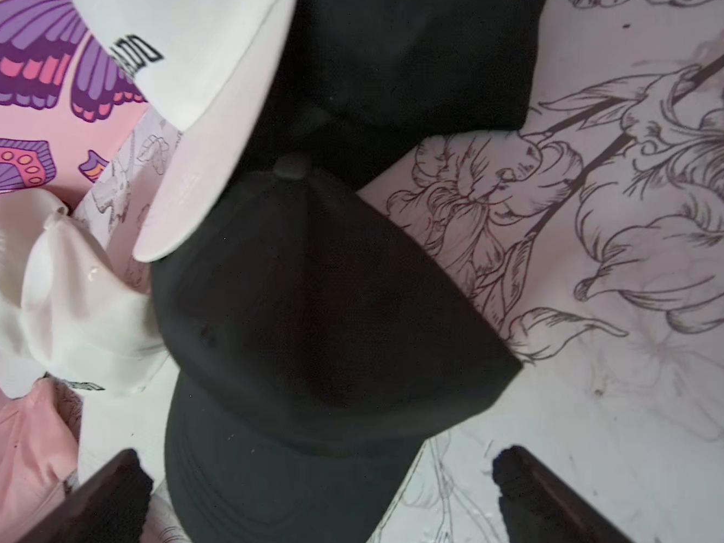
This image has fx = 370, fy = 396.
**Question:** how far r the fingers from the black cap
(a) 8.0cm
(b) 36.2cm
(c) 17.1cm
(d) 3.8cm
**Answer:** d

